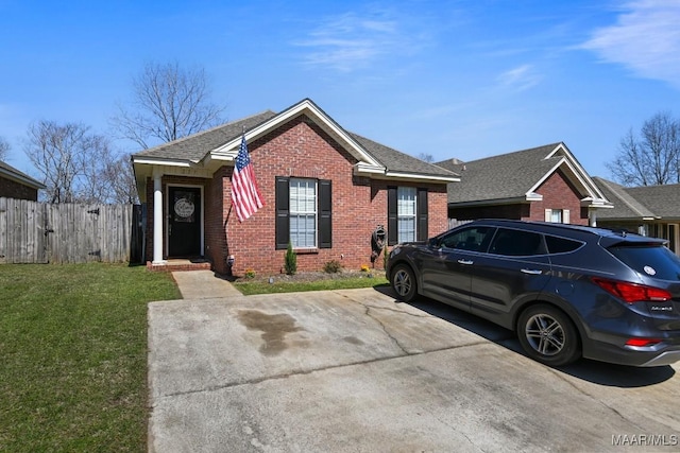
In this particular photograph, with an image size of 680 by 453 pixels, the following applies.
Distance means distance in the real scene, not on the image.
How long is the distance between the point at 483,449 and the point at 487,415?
0.56 m

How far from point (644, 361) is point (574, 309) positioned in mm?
787

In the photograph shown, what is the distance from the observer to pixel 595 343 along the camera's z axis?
13.9 ft

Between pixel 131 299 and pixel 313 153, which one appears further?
pixel 313 153

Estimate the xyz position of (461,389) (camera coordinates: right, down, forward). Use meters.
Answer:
(1.26, 1.70, 3.93)

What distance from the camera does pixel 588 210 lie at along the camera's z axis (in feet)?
61.4

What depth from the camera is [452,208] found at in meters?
19.6

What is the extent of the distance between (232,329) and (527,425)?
13.0 ft

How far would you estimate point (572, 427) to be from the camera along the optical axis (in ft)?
10.9

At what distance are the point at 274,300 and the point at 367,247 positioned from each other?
4.84 metres

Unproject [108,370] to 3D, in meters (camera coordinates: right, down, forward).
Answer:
(-2.44, 1.53, 4.00)

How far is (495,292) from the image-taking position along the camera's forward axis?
213 inches

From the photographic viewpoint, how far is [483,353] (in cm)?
498

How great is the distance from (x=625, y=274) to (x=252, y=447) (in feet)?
13.7

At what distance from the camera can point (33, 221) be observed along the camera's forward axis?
11523 mm

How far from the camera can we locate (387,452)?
2836 millimetres

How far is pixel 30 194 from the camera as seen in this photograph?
708 inches

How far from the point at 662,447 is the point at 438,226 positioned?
11.1m

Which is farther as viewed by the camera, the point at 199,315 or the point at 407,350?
the point at 199,315

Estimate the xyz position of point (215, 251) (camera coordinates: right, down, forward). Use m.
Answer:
(-3.56, 0.73, 10.79)

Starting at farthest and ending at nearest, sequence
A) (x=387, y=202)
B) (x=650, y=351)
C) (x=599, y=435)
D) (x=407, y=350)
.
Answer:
(x=387, y=202) → (x=407, y=350) → (x=650, y=351) → (x=599, y=435)

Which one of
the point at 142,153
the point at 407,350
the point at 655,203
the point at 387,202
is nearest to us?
the point at 407,350

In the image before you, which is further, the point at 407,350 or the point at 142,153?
the point at 142,153
